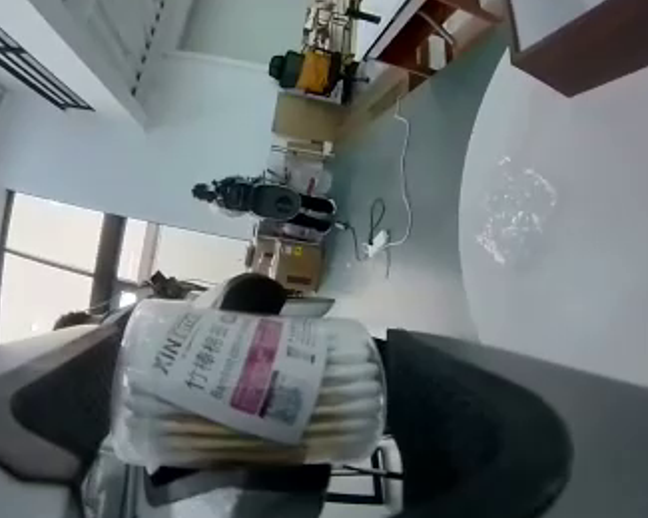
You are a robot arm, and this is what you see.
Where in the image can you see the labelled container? 248,383
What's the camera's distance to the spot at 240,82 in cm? 350
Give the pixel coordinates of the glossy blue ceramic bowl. glossy blue ceramic bowl not visible
